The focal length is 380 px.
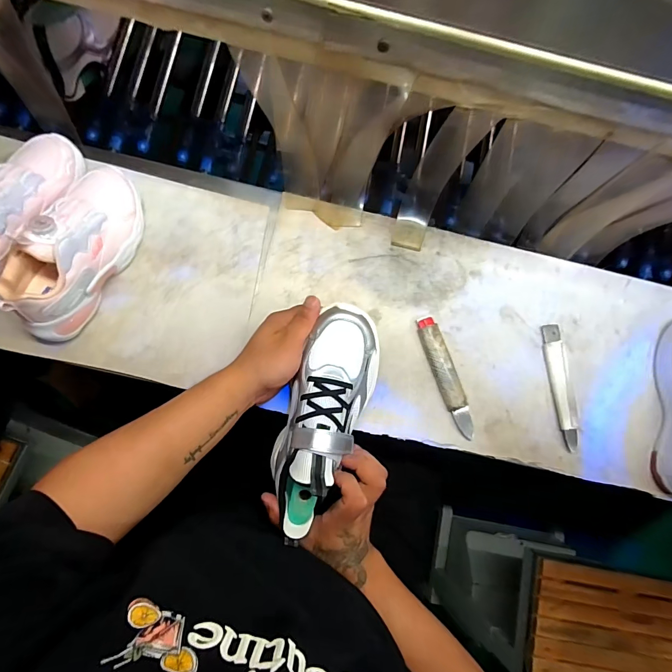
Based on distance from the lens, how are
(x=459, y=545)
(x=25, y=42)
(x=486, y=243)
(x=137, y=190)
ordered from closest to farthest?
1. (x=25, y=42)
2. (x=137, y=190)
3. (x=486, y=243)
4. (x=459, y=545)

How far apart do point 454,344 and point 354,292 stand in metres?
0.15

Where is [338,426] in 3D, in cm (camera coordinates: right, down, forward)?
(0.0, 9.7, 39.8)

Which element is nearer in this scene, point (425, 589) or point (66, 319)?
point (66, 319)

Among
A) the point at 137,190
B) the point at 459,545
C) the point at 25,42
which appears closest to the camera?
the point at 25,42

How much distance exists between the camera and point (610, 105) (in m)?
0.36

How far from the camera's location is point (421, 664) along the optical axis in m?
0.38

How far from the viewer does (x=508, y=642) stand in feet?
2.49

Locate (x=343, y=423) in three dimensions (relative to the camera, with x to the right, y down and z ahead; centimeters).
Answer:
(0.6, 9.5, 40.3)

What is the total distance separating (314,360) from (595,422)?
39.8 cm

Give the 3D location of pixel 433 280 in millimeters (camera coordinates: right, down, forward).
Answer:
(131, -74, 546)

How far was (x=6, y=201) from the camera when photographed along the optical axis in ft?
1.33

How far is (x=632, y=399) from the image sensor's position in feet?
1.79

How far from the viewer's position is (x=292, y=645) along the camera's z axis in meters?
0.24

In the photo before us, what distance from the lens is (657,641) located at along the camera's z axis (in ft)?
2.41

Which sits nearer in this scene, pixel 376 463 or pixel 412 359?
pixel 376 463

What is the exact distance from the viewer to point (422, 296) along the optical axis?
0.54 metres

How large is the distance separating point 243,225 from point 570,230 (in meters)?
0.44

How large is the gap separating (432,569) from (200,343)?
103.4 centimetres

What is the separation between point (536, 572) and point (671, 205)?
65.7 centimetres

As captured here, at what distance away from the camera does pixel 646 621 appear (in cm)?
73.9

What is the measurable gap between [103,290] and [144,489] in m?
0.27
